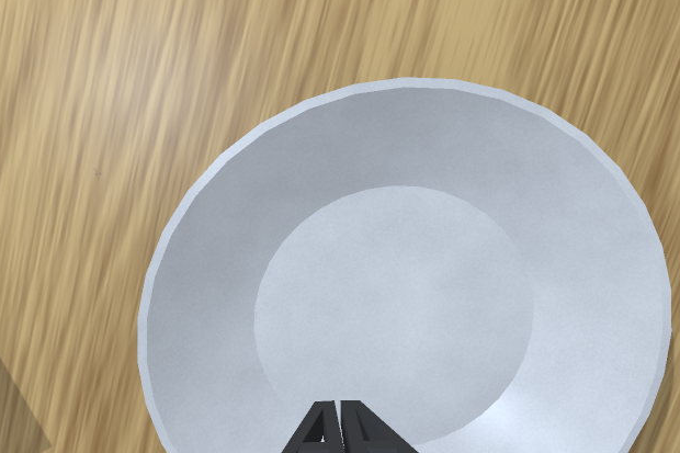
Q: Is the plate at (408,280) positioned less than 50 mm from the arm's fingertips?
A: no
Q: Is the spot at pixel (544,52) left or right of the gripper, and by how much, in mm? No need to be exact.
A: right: 79 mm
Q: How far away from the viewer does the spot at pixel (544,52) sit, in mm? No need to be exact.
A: 247 mm
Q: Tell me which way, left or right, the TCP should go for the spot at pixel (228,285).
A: left
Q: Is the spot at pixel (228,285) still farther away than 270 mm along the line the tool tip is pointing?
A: no
